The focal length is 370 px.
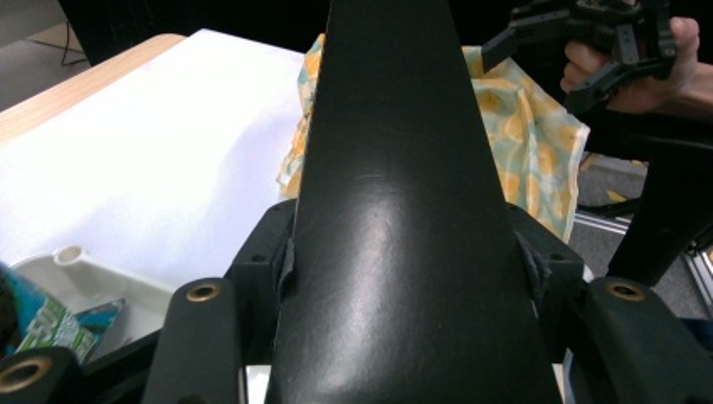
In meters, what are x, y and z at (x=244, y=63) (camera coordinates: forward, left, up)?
(0.494, 0.152, 0.189)

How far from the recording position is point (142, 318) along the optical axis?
23.6 centimetres

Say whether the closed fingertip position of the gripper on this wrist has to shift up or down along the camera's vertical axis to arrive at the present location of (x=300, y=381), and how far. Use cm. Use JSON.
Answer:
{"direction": "down", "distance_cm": 2.3}

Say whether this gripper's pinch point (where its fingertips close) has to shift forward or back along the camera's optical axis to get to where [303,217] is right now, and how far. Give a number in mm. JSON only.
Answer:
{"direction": "back", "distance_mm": 32}

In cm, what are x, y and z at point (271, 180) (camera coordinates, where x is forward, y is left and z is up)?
(34.1, 8.0, 2.0)

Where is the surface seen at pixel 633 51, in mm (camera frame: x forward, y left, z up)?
(265, -202, 110)

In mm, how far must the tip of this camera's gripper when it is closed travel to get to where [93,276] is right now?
215

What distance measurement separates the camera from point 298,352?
0.065 metres

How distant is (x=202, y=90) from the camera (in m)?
0.436

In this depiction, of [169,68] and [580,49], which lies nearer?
[580,49]

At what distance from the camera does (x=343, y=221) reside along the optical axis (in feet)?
0.263

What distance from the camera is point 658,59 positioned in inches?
10.27

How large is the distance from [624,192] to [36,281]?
1879 millimetres

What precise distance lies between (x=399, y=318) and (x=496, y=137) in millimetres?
289

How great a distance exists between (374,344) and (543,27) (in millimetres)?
338

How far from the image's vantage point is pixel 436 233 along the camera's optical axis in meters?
0.080

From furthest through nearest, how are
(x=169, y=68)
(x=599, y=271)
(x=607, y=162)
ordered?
(x=607, y=162) > (x=599, y=271) > (x=169, y=68)

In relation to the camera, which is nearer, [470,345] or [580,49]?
[470,345]

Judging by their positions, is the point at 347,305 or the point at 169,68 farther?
the point at 169,68

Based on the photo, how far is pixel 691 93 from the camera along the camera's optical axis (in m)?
0.343

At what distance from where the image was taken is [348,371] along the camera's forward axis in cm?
6.3

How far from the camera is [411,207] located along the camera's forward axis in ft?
0.271

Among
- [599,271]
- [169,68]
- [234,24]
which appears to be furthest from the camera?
[234,24]

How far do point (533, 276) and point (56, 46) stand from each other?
228.3cm

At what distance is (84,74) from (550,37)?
539 millimetres

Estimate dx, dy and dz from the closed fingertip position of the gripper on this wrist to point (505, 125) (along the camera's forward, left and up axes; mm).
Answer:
(211, -123, 76)

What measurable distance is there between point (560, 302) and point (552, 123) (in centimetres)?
30.5
